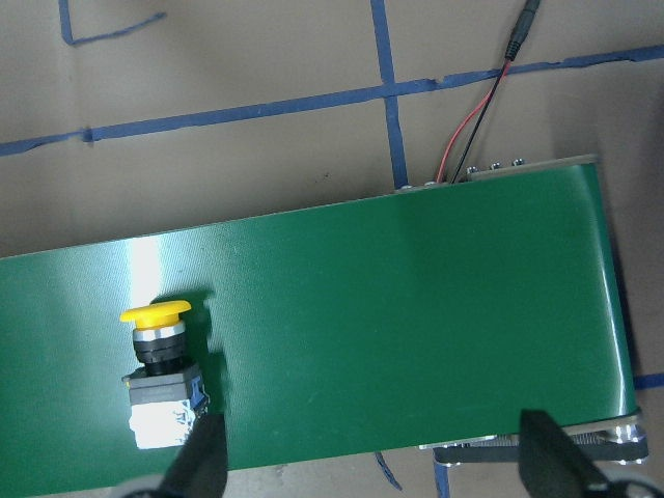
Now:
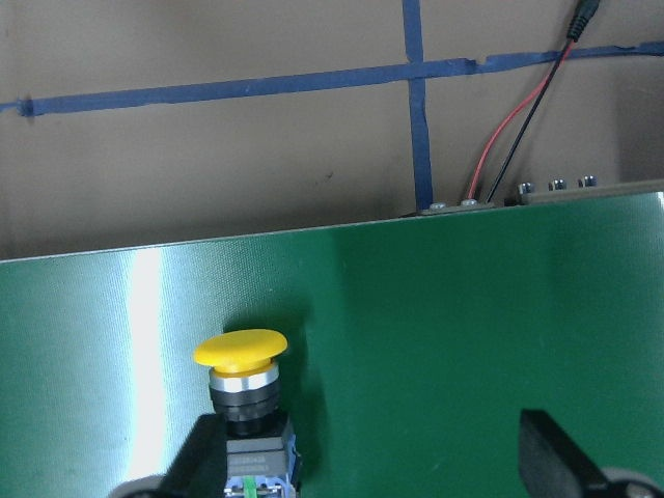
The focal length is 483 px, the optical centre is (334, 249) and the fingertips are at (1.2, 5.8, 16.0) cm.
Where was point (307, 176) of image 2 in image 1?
[308, 177]
